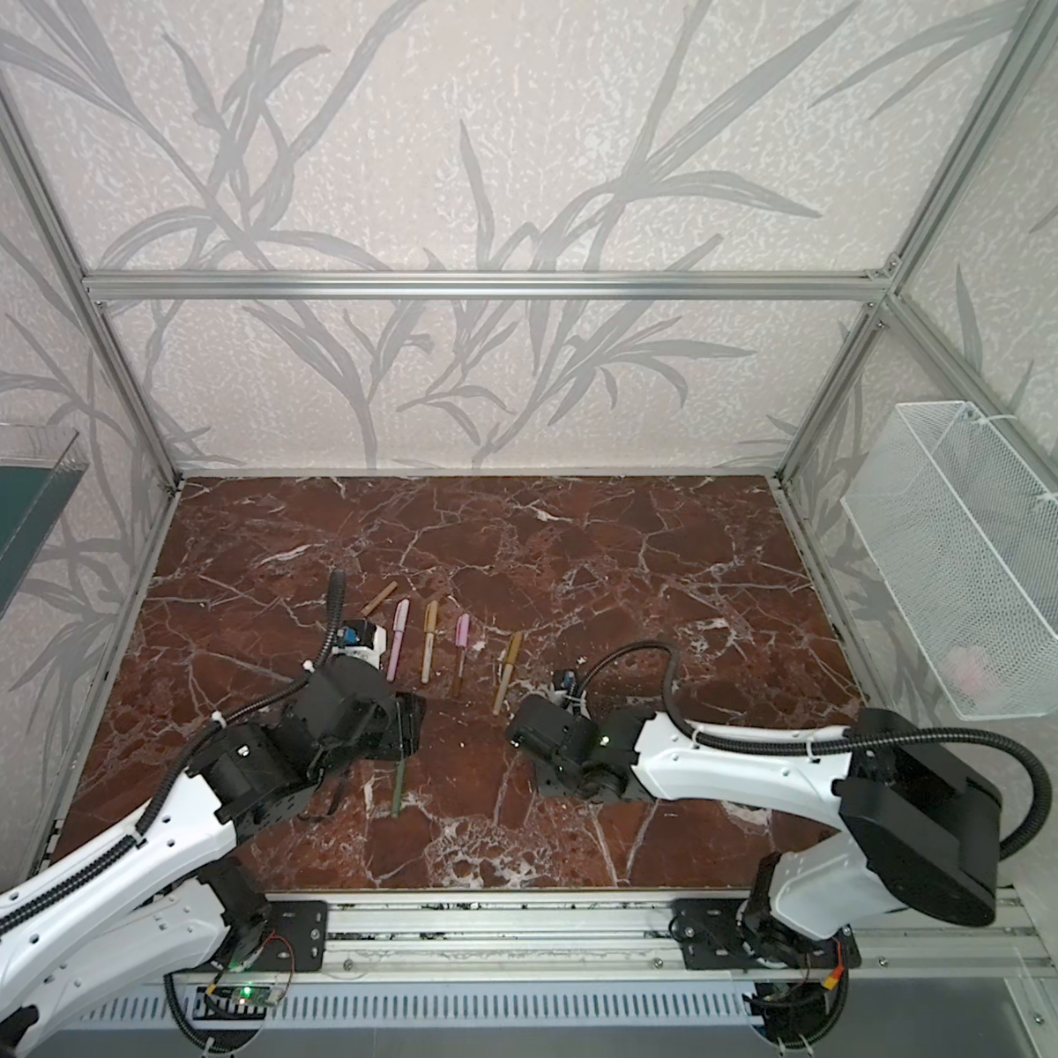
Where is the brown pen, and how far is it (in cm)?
(388, 590), 106.8 cm
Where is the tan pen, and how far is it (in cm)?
(432, 608), 103.8 cm
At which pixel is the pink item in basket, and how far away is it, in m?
(964, 668), 0.748 m
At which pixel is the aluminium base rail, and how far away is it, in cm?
(616, 939), 76.6 cm
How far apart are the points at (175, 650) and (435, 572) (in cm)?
42.4
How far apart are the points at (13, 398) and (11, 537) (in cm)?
28.9
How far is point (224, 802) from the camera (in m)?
0.505
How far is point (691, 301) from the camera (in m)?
1.019
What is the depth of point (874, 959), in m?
0.738
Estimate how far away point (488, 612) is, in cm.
104.8
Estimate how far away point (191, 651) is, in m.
1.000
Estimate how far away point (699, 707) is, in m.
0.948
